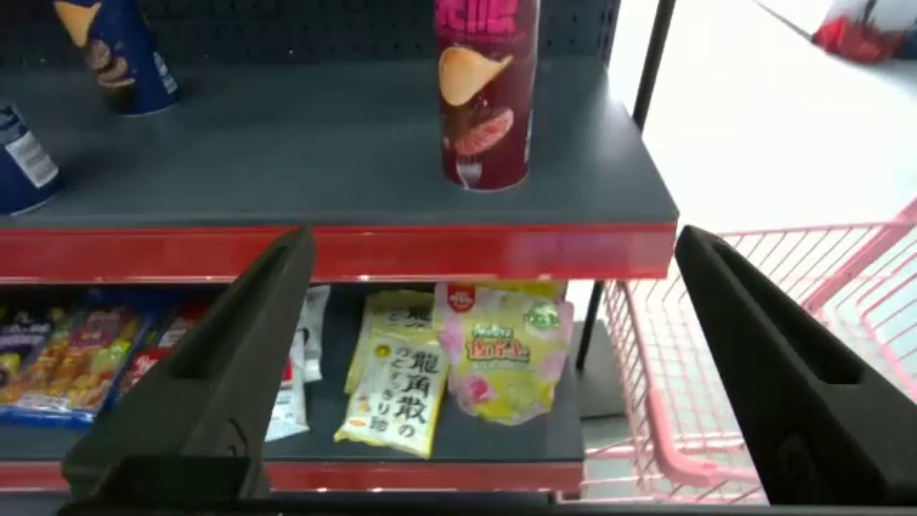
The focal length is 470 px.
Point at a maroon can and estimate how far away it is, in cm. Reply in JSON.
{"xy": [485, 27], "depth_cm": 26.0}
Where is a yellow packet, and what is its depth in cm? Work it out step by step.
Location: (393, 407)
Edge pixels: (382, 444), (404, 340)
Apparent span = sqrt((404 - 382)^2 + (444 - 340)^2) = 106 px
True span ≈ 15.3 cm
Depth = focal length * true span / apparent span = 470 * 15.3 / 106 = 67.8 cm
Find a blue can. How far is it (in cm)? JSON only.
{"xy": [30, 174], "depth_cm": 33.9}
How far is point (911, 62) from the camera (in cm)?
271.0
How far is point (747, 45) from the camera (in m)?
2.874
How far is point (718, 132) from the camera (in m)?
2.250
